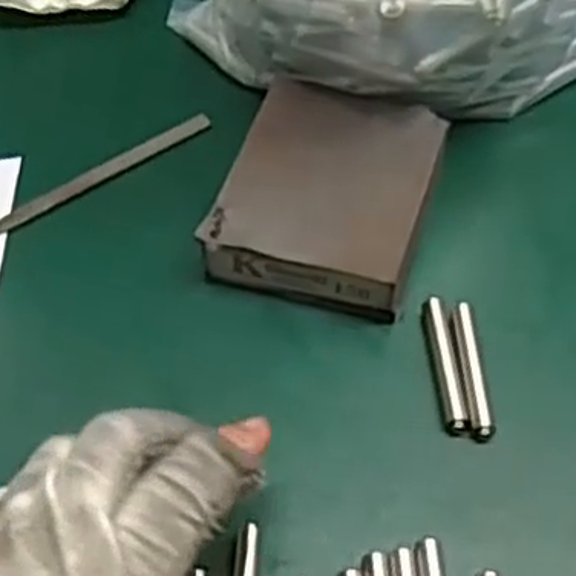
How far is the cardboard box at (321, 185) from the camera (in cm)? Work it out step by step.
Edge pixels: (344, 93), (290, 295)
Actual size ≈ 7.6 cm
Size in the image = √((344 − 290)² + (295 − 93)²) = 209 px
Focal length ≈ 1020 px
Distance = focal length × actual size ÷ size in the image = 1020 × 7.6 ÷ 209 = 37.1 cm
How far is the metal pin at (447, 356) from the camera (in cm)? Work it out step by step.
Edge pixels: (429, 297), (458, 434)
Actual size ≈ 4.6 cm
Size in the image = √((458 − 429)² + (434 − 297)²) = 140 px
Distance = focal length × actual size ÷ size in the image = 1020 × 4.6 ÷ 140 = 33.5 cm
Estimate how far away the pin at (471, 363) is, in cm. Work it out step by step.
Edge pixels: (458, 302), (485, 442)
Actual size ≈ 4.7 cm
Size in the image = √((485 − 458)² + (442 − 302)²) = 143 px
Distance = focal length × actual size ÷ size in the image = 1020 × 4.7 ÷ 143 = 33.5 cm
